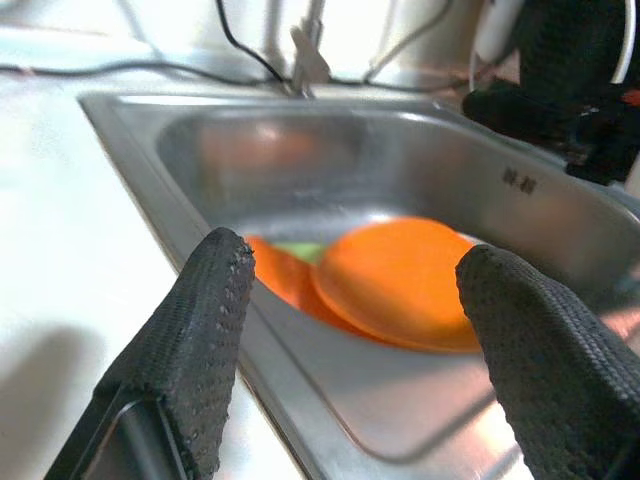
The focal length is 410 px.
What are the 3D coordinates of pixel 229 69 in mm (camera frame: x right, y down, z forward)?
(-114, -206, 481)

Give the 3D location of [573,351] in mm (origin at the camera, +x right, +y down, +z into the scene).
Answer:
(40, 18, 63)

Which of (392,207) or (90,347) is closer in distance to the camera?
(90,347)

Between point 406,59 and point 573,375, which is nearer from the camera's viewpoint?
point 573,375

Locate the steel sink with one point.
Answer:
(560,216)

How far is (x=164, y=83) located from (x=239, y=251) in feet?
1.340

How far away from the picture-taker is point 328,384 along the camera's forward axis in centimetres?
15.5

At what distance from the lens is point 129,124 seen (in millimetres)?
331

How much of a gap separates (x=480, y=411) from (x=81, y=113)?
1.184 feet

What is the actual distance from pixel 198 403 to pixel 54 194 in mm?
221

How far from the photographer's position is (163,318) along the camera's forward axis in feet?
0.220

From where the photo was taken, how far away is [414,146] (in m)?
0.576

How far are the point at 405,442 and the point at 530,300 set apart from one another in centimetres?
8.8

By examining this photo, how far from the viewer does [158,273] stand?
19.2 cm

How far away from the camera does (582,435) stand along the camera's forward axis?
0.198 ft

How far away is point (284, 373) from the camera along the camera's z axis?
153 millimetres

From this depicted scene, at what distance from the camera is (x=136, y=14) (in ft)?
1.342

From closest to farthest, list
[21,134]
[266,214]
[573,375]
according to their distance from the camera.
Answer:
[573,375] < [21,134] < [266,214]
